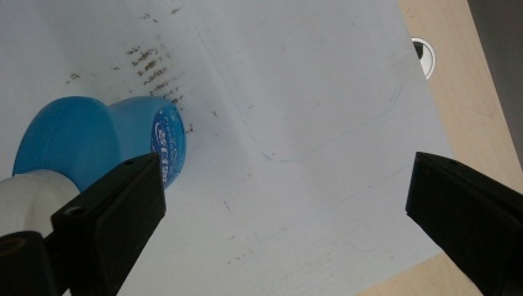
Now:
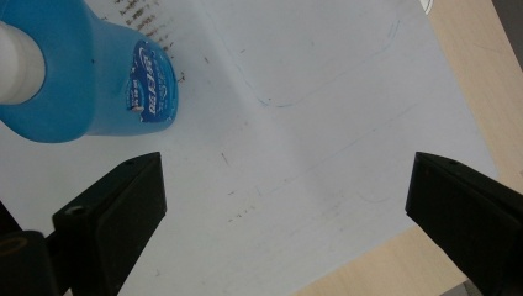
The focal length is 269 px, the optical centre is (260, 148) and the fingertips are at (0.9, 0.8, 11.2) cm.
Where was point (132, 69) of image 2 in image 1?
[150, 146]
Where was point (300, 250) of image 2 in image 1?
[292, 291]
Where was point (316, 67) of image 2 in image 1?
[319, 126]
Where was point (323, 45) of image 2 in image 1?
[328, 105]
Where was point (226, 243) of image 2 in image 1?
[224, 282]
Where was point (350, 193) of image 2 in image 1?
[343, 242]
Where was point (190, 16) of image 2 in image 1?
[201, 71]
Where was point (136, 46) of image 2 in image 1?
[153, 123]
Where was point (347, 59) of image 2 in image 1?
[349, 121]
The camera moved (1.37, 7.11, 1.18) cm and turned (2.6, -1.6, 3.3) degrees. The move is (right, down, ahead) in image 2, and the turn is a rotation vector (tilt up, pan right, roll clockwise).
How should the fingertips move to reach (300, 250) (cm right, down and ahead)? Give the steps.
In image 1: (292, 291)
Lens distortion: small
Without the rotation = (292, 291) rotated by (-2.6, 1.6, -3.3) degrees = (309, 305)
Parallax in y = 305 - 250 = 55 px
Pixels from centre = 305 - 148 = 157 px
Depth = (focal length · move down - pixels from centre · move ahead) / parallax = (269 · 7.11 - 157 · 1.18) / 55 = (1912.59 - 185.26) / 55 = 1727.33 / 55 = 31.4 cm
Right of the camera = (x - centre x) · depth / focal length = (300 - 260) · 31.4 / 269 = 4.7 cm
Down from the camera = (y - centre y) · depth / focal length = (250 - 148) · 31.4 / 269 = 11.9 cm
From the fingertips = (right, down, depth) - fingertips = (4.7, 11.9, 31.4) - (0.9, 0.8, 11.2) = (3.8, 11.1, 20.2) cm
Between the fingers? no
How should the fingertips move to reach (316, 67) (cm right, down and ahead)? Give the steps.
In image 1: (319, 126)
Lens distortion: small
Without the rotation = (319, 126) rotated by (-2.6, 1.6, -3.3) degrees = (326, 135)
Parallax in y = 135 - 67 = 68 px
Pixels from centre = 135 - 148 = -13 px
Depth = (focal length · move down - pixels from centre · move ahead) / parallax = (269 · 7.11 - (-13) · 1.18) / 68 = (1912.59 - (-15.34)) / 68 = 1927.93 / 68 = 28.4 cm
Right of the camera = (x - centre x) · depth / focal length = (316 - 260) · 28.4 / 269 = 5.9 cm
Down from the camera = (y - centre y) · depth / focal length = (67 - 148) · 28.4 / 269 = -8.6 cm
From the fingertips = (right, down, depth) - fingertips = (5.9, -8.6, 28.4) - (0.9, 0.8, 11.2) = (5.0, -9.4, 17.2) cm
Between the fingers? no
